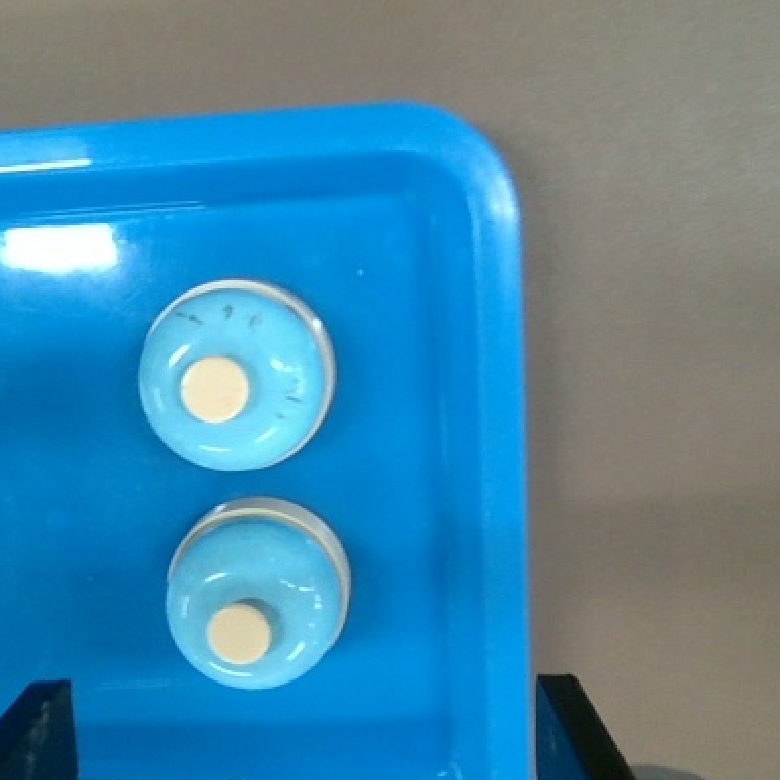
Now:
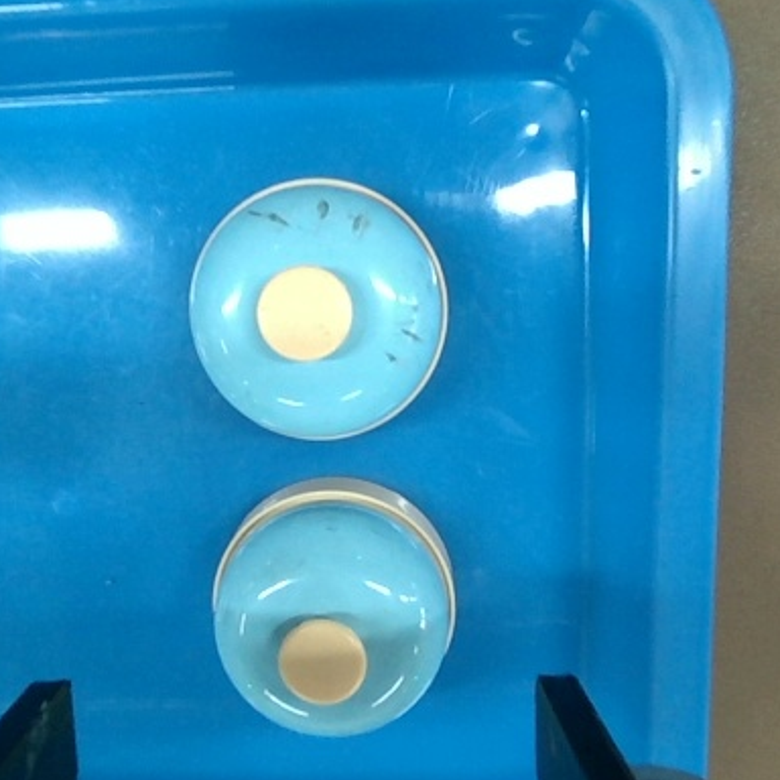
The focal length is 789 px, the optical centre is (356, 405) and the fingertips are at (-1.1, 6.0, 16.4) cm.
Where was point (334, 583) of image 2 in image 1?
[247, 577]
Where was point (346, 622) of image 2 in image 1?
[256, 605]
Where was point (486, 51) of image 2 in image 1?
[352, 182]
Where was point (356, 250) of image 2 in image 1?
[251, 341]
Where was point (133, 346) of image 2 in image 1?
[103, 402]
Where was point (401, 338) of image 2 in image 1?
[286, 402]
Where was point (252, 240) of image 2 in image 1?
[178, 335]
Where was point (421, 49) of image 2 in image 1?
[303, 183]
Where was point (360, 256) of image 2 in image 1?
[254, 345]
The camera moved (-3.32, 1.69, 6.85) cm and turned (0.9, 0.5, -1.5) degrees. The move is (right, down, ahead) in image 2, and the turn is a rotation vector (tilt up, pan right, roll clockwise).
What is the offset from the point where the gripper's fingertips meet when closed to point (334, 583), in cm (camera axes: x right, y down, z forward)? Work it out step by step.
Same point in image 1: (247, 577)
Lens distortion: small
Without the rotation = (247, 577) rotated by (-0.9, -0.5, 1.5) degrees = (235, 587)
Shift in x = 235 − 334 = -99 px
Pixels from centre = 235 − 356 = -121 px
Depth = (focal length × move right − pixels from centre × move ahead) / shift = (789 × (-3.32) − (-121) × 6.85) / (-99) = (-2619.48 − (-828.85)) / (-99) = -1790.63 / (-99) = 18.1 cm
Right of the camera = (x − centre x) × depth / focal length = (334 − 356) × 18.1 / 789 = -0.5 cm
Down from the camera = (y − centre y) × depth / focal length = (583 − 405) × 18.1 / 789 = 4.1 cm
From the fingertips = (right, down, depth) − fingertips = (-0.5, 4.1, 18.1) − (-1.1, 6.0, 16.4) = (0.6, -1.9, 1.7) cm
Between the fingers? no
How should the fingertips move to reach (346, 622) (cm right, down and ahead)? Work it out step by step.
Same point in image 1: (256, 605)
Lens distortion: small
Without the rotation = (256, 605) rotated by (-0.9, -0.5, 1.5) degrees = (243, 616)
Shift in x = 243 − 346 = -103 px
Pixels from centre = 243 − 356 = -113 px
Depth = (focal length × move right − pixels from centre × move ahead) / shift = (789 × (-3.32) − (-113) × 6.85) / (-103) = (-2619.48 − (-774.05)) / (-103) = -1845.43 / (-103) = 17.9 cm
Right of the camera = (x − centre x) × depth / focal length = (346 − 356) × 17.9 / 789 = -0.2 cm
Down from the camera = (y − centre y) × depth / focal length = (622 − 405) × 17.9 / 789 = 4.9 cm
From the fingertips = (right, down, depth) − fingertips = (-0.2, 4.9, 17.9) − (-1.1, 6.0, 16.4) = (0.9, -1.1, 1.5) cm
Between the fingers? no
